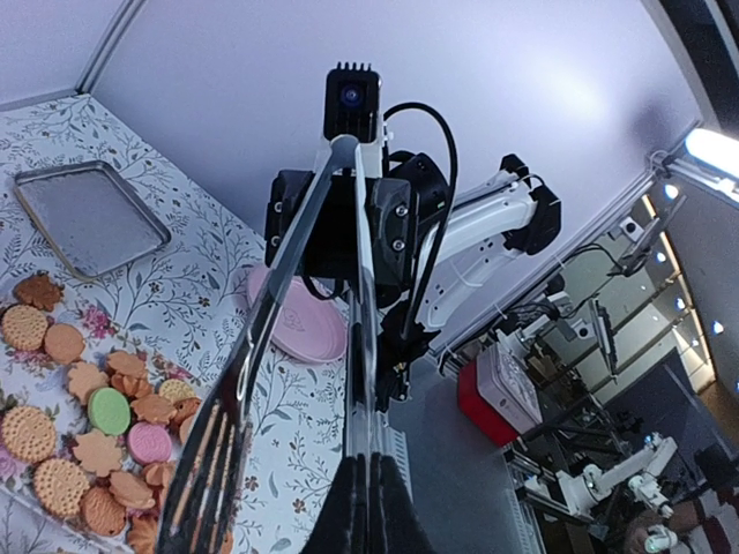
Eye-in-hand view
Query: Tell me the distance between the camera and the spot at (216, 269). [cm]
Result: 57.2 cm.
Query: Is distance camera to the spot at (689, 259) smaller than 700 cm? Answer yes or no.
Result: Yes.
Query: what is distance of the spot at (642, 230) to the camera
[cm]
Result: 72.7 cm.
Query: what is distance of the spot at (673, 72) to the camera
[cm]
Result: 60.8 cm.
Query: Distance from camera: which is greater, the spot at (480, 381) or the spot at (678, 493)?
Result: The spot at (678, 493).
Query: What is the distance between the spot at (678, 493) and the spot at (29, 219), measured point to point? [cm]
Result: 364.7 cm.
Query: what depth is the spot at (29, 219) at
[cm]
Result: 34.4 cm.
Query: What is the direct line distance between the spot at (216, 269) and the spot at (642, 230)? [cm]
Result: 86.3 cm.
